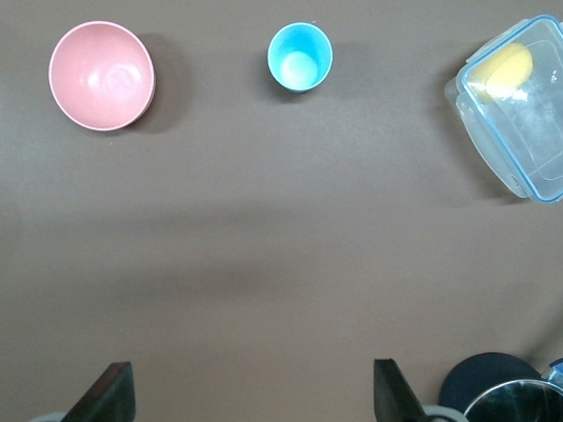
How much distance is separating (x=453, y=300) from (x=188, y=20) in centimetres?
54.1

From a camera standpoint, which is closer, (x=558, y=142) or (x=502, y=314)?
(x=558, y=142)

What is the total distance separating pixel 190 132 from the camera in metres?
0.57

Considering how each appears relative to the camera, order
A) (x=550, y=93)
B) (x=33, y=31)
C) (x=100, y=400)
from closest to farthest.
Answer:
(x=100, y=400)
(x=550, y=93)
(x=33, y=31)

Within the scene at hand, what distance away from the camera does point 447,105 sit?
55.7 centimetres

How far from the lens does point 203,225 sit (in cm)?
58.7

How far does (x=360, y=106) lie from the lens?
1.842 ft

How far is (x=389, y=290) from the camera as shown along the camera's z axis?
0.59m

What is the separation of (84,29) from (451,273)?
59.2cm

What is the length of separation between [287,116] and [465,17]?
27.1 cm

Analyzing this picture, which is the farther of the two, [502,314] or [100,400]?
[502,314]

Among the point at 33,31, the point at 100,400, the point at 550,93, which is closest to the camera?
the point at 100,400

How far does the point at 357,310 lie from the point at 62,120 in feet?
1.65

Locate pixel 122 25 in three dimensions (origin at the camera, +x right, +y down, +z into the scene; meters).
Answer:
(-0.219, -0.256, 0.563)

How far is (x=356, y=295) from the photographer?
588 mm

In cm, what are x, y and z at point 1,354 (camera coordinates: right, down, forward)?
(-43.1, 22.0, 61.8)

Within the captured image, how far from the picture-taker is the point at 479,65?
495mm

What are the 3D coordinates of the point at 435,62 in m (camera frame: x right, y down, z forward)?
(0.208, -0.201, 0.551)

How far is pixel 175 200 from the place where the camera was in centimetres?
58.5

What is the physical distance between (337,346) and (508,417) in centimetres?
24.0

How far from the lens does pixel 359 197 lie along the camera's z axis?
57.4cm

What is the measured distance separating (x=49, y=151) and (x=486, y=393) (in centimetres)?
67.8

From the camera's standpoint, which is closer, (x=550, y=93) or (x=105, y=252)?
(x=550, y=93)
